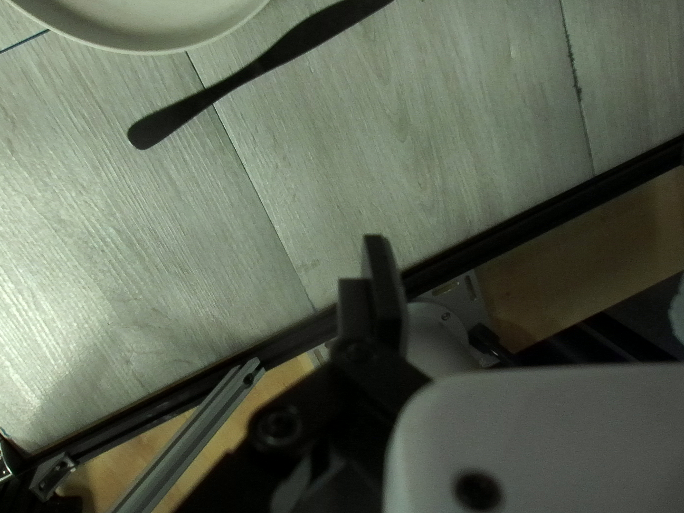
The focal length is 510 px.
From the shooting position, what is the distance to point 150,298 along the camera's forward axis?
0.452 meters

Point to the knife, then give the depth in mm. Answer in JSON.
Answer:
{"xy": [253, 71], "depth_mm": 405}

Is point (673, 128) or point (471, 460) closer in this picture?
point (471, 460)

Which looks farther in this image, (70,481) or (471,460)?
(70,481)

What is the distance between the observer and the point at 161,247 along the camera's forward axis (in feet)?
1.441

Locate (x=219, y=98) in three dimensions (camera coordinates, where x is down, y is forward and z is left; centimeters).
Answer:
(-12.7, 40.8, 9.8)

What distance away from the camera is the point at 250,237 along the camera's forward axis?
0.456m

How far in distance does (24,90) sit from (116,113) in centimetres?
6.4

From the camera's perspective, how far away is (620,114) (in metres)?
0.504

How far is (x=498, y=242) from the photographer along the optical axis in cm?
50.3

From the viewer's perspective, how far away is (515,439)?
0.244ft

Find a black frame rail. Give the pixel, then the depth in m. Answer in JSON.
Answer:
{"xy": [517, 221], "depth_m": 0.510}

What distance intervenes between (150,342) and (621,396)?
1.470ft

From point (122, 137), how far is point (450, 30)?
28.3 cm

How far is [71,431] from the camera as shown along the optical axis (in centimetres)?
47.9

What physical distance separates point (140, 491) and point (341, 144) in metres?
0.319

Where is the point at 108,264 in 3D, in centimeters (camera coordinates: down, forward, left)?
(0.7, 43.2, 20.0)

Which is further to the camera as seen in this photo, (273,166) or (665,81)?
(665,81)

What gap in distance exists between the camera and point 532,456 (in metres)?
0.072
